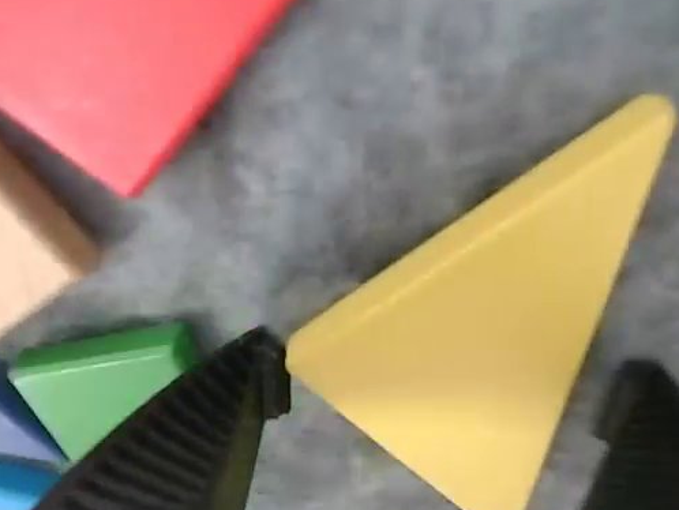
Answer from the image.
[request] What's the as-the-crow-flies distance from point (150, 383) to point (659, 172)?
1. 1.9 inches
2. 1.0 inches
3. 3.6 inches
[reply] 3
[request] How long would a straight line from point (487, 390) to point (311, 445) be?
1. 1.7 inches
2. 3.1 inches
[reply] 1
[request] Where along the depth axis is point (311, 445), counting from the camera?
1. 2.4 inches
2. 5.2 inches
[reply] 2
